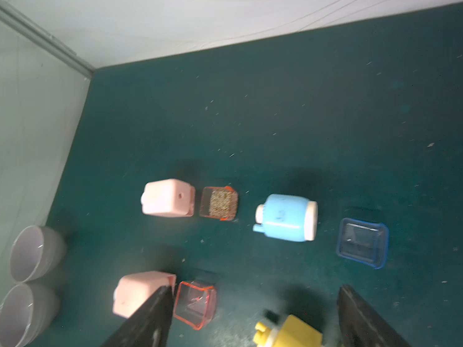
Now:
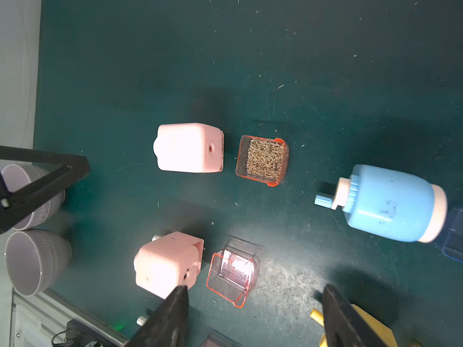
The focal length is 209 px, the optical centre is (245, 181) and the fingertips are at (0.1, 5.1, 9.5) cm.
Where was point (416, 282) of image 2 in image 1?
[333, 287]
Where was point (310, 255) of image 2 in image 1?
[257, 276]
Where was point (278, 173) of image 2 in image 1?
[230, 212]
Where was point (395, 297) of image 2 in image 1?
[321, 303]
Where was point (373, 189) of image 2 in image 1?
[271, 205]
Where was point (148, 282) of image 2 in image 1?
[124, 306]
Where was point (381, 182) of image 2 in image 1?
[276, 201]
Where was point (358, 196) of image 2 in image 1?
[265, 212]
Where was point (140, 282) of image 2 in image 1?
[117, 308]
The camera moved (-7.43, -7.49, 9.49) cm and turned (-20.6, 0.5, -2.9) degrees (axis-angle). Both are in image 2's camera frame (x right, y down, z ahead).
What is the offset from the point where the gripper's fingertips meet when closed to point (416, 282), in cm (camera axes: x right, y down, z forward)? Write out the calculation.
Match in image 1: (333, 287)
Lens distortion: small
Without the rotation = (333, 287) rotated by (20.6, -0.5, 2.9) degrees = (319, 208)
Disparity in x = 319 - 416 = -97 px
Pixels from centre = 319 - 245 = 74 px
Depth = (focal length * move right - pixels from centre * move ahead) / disparity = (209 * (-7.43) - 74 * 9.49) / (-97) = (-1552.87 - 702.26) / (-97) = -2255.13 / (-97) = 23.2 cm
Right of the camera ≈ 19.0 cm
Down from the camera ≈ 10.6 cm
Offset = (right, down, depth) - fingertips = (19.0, 10.6, 23.2) - (0.1, 5.1, 9.5) = (18.9, 5.5, 13.7) cm
Is that point where the fingertips would close? no
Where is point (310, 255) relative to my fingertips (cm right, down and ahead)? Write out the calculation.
Match in image 1: (257, 276)
Lens distortion: small
Without the rotation = (257, 276) rotated by (20.6, -0.5, 2.9) degrees = (252, 195)
Disparity in y = 195 - 255 = -60 px
Pixels from centre = 195 - 181 = 14 px
Depth = (focal length * move down - pixels from centre * move ahead) / disparity = (209 * (-7.49) - 14 * 9.49) / (-60) = (-1565.41 - 132.86) / (-60) = -1698.27 / (-60) = 28.3 cm
Right of the camera ≈ 8.8 cm
Down from the camera ≈ 9.3 cm
Offset = (right, down, depth) - fingertips = (8.8, 9.3, 28.3) - (0.1, 5.1, 9.5) = (8.7, 4.2, 18.8) cm
Is that point where the fingertips would close? no
